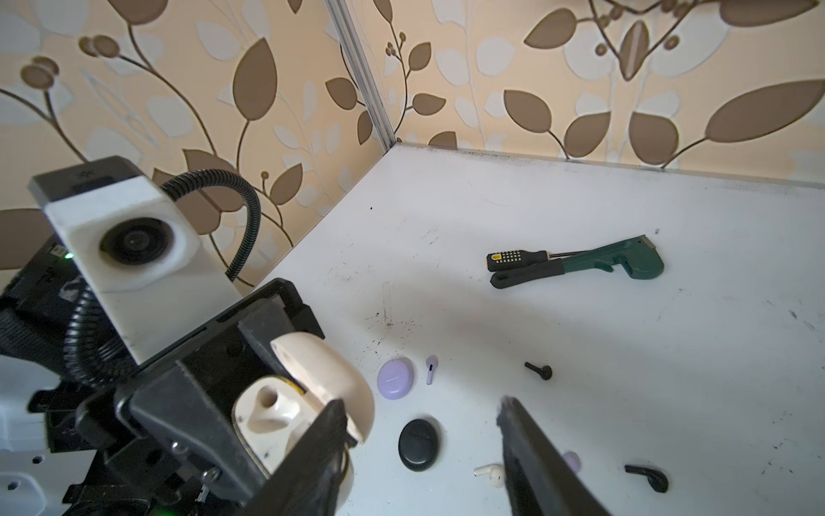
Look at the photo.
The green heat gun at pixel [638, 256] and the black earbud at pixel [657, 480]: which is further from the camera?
The green heat gun
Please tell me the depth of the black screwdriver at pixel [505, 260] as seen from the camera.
44.7 centimetres
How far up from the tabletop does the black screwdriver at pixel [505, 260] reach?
2.9 centimetres
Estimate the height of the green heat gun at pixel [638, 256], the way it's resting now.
2.7 centimetres
